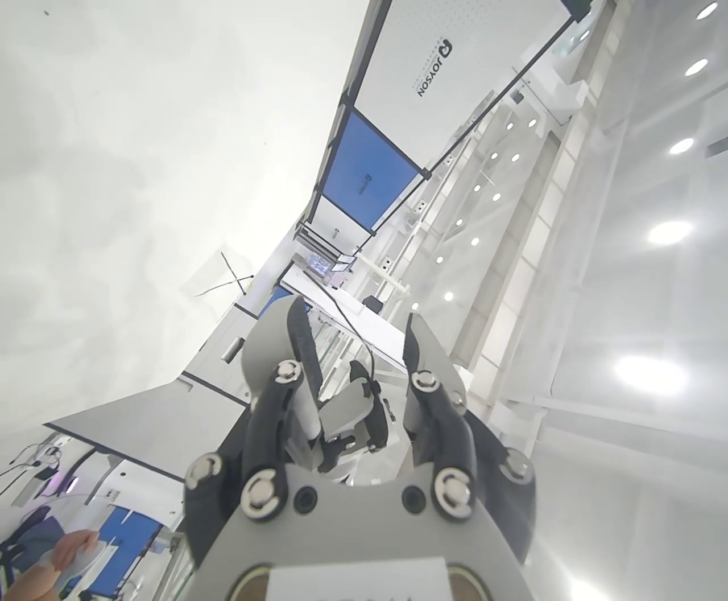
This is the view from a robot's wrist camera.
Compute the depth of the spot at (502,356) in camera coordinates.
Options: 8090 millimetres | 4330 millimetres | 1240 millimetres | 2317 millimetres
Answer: 4330 millimetres
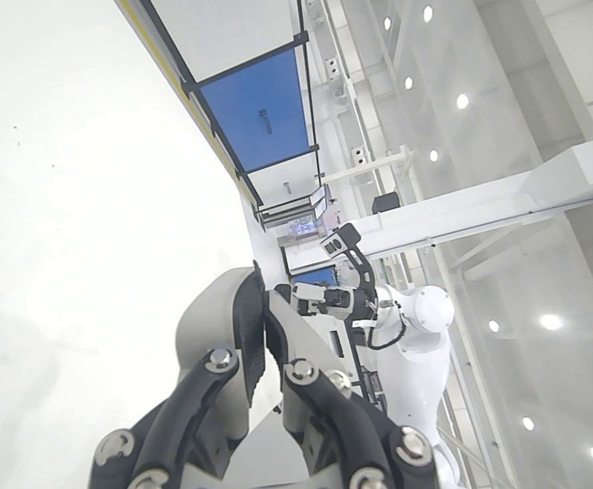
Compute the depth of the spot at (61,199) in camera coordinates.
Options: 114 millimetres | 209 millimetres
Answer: 209 millimetres
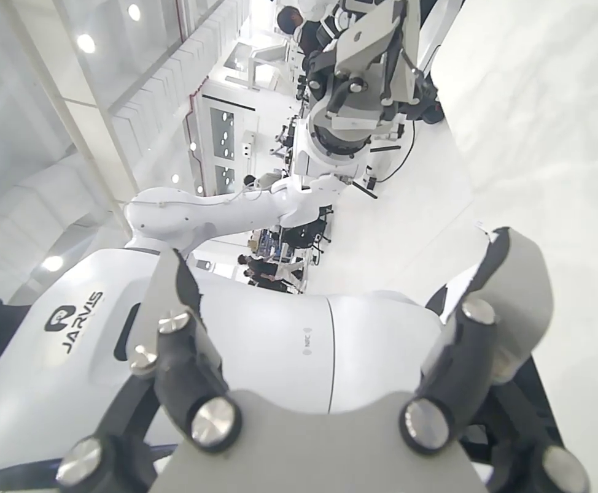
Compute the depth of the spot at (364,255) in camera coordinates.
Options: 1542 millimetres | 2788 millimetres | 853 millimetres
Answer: 2788 millimetres
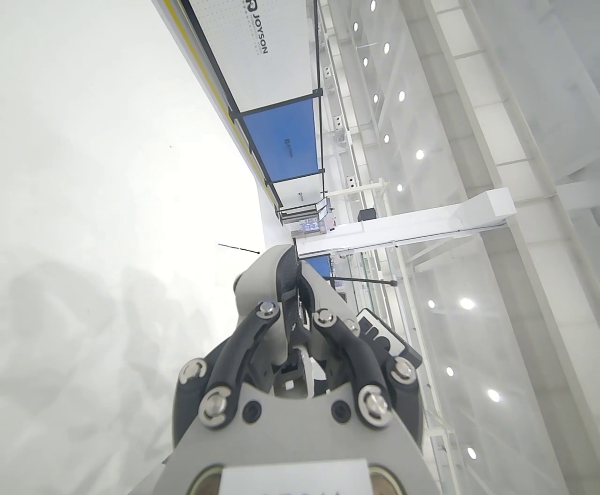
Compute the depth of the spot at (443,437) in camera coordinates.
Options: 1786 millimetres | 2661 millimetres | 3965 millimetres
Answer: 3965 millimetres
